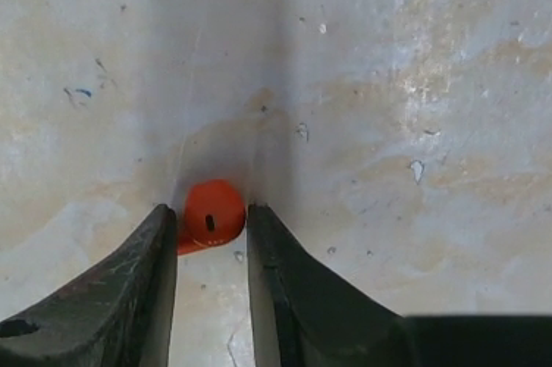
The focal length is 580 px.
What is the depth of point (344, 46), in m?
0.128
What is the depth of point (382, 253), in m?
0.154
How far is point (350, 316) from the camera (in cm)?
7.8
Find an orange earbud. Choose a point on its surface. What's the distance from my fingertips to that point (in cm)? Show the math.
Where the fingertips would meet: pixel (214, 215), depth ≈ 14.9 cm
Orange earbud: pixel (215, 209), depth ≈ 14.4 cm
Forward = object depth - fingertip depth = 14.4 - 14.9 = -0.5 cm
Right of the fingertips ≈ 0.0 cm
Down from the fingertips ≈ -0.2 cm
Total distance = √(forward² + right² + down²) = √((-0.5)² + 0.0² + (-0.2)²) = 0.5 cm
